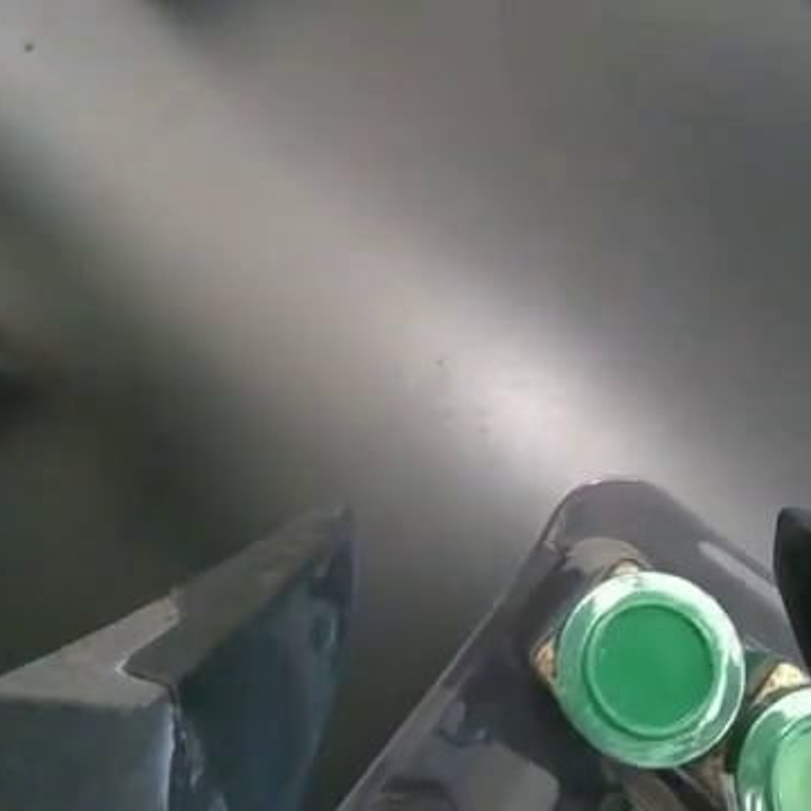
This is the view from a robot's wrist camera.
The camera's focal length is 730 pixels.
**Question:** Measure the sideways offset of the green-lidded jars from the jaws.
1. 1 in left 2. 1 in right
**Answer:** 2

